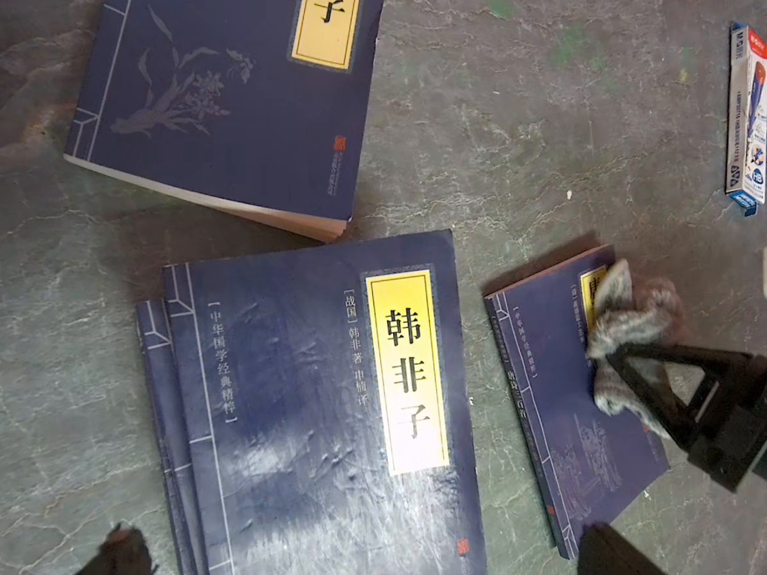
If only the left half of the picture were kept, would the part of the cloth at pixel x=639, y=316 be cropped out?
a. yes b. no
a
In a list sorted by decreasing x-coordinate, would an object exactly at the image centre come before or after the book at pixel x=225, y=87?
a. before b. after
a
